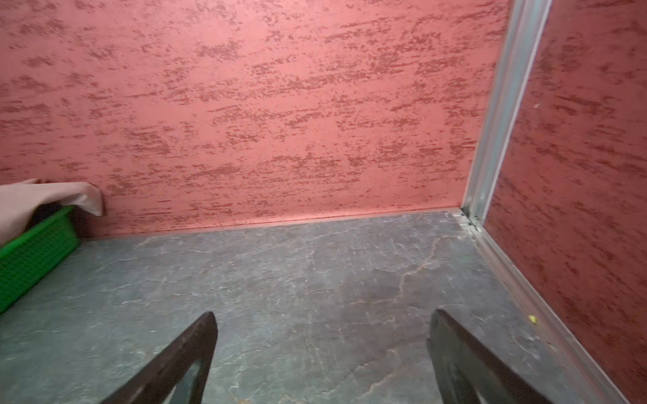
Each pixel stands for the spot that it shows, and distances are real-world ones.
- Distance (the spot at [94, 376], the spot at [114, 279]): 7.2 inches
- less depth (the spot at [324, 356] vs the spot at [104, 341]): The spot at [324, 356]
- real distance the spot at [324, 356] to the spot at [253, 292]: 6.0 inches
